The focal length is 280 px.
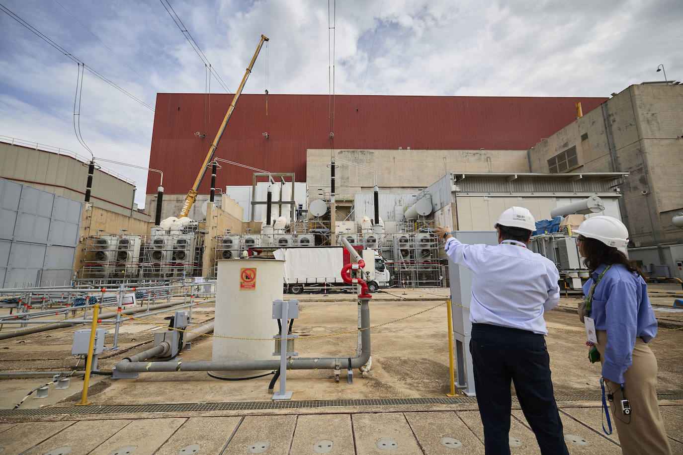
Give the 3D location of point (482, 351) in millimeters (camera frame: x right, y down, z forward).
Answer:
(935, 823, 1875)

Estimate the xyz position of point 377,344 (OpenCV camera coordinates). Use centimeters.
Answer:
(77, 250, 605)

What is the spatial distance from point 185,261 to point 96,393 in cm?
2364

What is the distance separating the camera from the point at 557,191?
24.0 meters

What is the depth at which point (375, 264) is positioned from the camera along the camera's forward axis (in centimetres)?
1888

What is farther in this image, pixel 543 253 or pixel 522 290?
pixel 543 253

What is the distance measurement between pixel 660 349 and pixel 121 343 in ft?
35.9

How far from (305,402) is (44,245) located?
21.3 m

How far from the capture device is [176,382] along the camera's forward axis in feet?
13.5

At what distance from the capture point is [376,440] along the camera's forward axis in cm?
256

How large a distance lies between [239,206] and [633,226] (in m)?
35.7

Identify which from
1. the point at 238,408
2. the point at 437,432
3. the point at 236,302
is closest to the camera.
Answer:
the point at 437,432

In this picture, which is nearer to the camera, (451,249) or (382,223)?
(451,249)

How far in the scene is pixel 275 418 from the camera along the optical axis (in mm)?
2980

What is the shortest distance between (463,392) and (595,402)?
144cm

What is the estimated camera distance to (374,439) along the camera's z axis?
8.46ft

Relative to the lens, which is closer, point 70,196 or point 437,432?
point 437,432

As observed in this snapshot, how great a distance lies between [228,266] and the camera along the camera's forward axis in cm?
437

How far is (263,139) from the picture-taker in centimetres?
3853

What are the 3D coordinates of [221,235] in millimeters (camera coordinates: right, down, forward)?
(-10453, 714, 24688)

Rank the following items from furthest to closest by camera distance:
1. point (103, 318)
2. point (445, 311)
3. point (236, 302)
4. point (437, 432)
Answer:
point (445, 311), point (103, 318), point (236, 302), point (437, 432)

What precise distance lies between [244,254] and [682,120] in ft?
112

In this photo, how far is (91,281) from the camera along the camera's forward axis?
2189 cm
